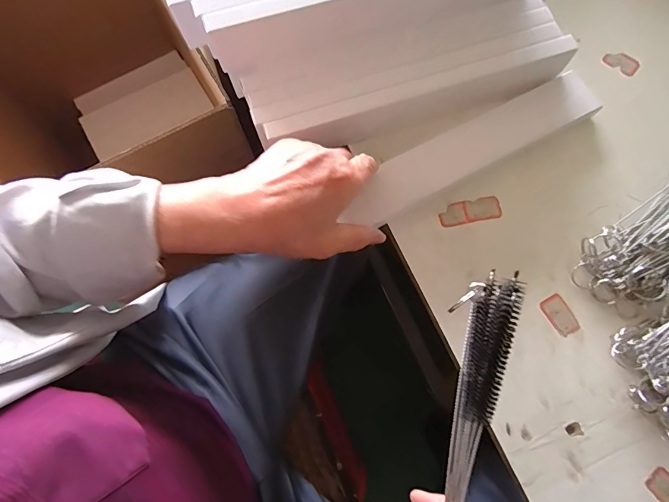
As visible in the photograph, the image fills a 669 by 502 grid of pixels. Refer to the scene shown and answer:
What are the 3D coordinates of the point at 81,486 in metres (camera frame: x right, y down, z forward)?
(-0.124, 0.115, 0.190)

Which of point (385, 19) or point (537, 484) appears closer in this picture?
point (537, 484)

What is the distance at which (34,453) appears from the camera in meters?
0.175

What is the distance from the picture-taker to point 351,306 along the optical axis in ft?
2.478

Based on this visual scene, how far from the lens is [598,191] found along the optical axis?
1.269 feet

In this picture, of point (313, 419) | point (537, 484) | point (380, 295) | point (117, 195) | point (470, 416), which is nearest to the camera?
point (470, 416)

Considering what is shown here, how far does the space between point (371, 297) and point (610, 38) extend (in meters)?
0.514

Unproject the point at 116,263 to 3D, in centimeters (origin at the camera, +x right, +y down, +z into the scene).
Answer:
(-16.0, 0.9, 28.4)

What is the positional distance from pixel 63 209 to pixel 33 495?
0.179 m

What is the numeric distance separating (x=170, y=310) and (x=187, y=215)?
223mm

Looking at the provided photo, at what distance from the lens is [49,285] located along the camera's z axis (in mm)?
290

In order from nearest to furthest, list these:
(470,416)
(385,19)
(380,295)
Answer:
(470,416) → (385,19) → (380,295)

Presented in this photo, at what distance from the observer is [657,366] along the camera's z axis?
0.311 m

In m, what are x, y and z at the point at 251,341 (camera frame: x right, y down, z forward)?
(-0.099, 0.108, 0.463)

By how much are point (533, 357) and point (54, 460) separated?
1.153ft

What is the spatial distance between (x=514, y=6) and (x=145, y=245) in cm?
40.5

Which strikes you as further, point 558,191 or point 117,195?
point 558,191

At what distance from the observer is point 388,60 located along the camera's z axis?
0.372m

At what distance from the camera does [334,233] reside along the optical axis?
0.314 meters

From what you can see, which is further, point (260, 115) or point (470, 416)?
point (260, 115)

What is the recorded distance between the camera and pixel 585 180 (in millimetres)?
390

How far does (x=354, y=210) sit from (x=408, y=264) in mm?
75

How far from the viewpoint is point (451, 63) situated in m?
0.374
